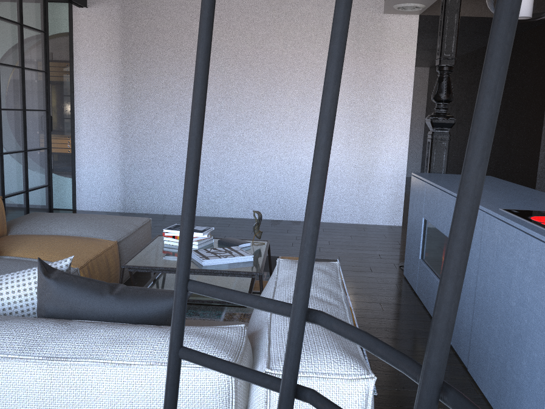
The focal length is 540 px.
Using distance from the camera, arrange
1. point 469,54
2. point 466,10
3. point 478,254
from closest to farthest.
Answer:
point 478,254 < point 466,10 < point 469,54

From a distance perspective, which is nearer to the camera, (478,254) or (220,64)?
(478,254)

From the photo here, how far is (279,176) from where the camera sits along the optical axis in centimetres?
640

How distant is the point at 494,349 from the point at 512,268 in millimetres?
397

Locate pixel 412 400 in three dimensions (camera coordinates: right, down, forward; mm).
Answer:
(628, 878, 2408)

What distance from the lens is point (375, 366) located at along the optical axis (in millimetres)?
2725

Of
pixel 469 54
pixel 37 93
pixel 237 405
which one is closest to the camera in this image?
pixel 237 405

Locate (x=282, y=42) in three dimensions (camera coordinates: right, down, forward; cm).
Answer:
(12, -185, 616)

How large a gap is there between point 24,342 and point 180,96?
5235 millimetres

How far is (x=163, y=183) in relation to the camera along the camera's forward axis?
6484 millimetres

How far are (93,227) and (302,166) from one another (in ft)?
9.98

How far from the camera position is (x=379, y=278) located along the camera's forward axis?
13.9ft

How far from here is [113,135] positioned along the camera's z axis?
21.1ft

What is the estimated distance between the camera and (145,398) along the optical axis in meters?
1.27

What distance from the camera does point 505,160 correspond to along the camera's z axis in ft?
23.7

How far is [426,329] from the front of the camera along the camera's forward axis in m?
3.25

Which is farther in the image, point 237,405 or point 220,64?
point 220,64

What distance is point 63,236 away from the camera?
348 centimetres

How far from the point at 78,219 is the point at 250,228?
2245mm

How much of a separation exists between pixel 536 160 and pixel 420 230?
129 inches

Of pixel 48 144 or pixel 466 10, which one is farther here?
pixel 466 10

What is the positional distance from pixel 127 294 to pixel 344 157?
196 inches

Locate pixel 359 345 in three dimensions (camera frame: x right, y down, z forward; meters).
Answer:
(0.06, 0.10, 0.37)
